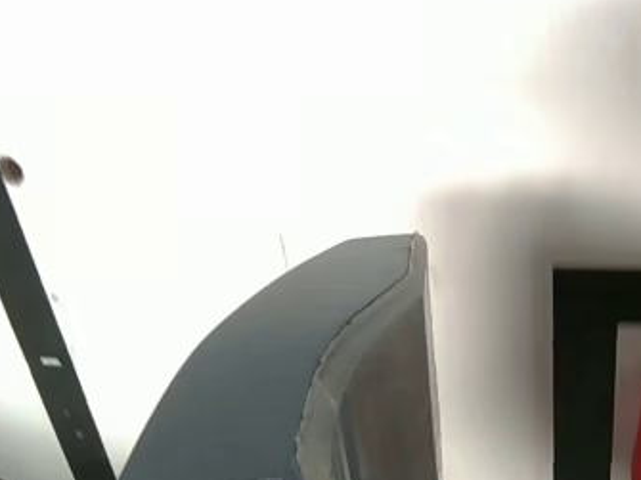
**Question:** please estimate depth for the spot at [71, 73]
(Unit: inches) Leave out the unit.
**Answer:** 9.0

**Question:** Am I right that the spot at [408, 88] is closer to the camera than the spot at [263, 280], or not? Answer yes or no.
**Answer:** Yes.

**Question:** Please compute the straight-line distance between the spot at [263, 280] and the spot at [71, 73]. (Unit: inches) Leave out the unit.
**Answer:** 3.1

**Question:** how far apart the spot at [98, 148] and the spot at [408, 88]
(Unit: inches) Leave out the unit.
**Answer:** 3.8

